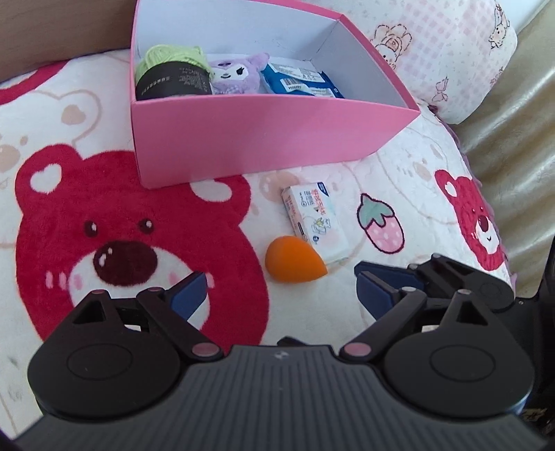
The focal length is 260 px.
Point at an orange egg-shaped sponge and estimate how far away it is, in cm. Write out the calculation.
Location: (291, 260)
Edge pixels: (265, 259), (322, 259)
Apparent size = 322 − 265 = 57 px
Physical size ≈ 4.8 cm
Distance = focal length × physical size ÷ apparent size = 260 × 4.8 ÷ 57 = 21.9 cm
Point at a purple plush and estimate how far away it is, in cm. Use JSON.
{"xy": [238, 75], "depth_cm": 25.0}
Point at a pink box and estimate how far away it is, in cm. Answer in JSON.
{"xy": [189, 138], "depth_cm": 16.7}
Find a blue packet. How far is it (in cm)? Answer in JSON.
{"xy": [280, 78], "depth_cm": 29.3}
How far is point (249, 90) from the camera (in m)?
0.255
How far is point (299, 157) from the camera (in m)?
0.264
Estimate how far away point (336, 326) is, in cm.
22.4
